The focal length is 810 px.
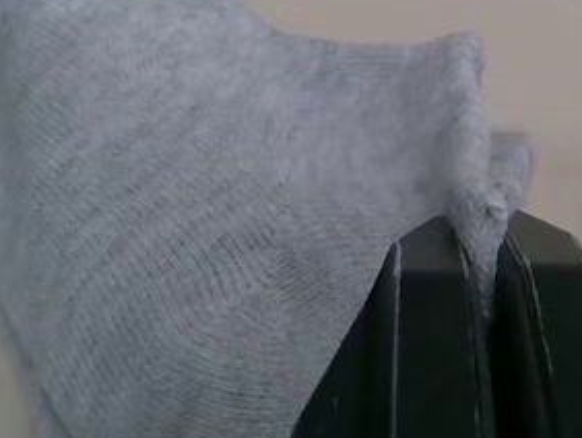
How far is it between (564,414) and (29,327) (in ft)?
0.270

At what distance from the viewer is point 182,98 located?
0.413 ft

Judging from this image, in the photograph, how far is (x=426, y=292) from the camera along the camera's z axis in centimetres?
7.2

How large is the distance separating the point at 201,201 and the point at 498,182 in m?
0.042

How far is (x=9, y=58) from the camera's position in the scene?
0.145m

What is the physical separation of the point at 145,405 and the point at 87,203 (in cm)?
3.3

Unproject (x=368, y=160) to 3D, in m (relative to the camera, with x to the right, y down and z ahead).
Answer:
(0.011, -0.008, 0.108)

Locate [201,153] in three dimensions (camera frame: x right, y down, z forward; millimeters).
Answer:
(-12, -9, 119)

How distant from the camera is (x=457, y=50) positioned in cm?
11.5

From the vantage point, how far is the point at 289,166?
0.113 meters

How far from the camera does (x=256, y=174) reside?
0.373 feet

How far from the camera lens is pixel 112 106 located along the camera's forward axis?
12.8 centimetres

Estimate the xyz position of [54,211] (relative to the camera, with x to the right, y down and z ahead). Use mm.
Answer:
(-34, -1, 124)

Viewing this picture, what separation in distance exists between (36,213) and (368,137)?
5.1cm

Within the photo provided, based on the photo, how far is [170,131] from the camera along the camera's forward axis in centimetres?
12.3

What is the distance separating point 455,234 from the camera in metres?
0.083

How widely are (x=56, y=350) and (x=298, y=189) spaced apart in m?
0.038

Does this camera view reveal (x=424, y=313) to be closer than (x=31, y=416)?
Yes
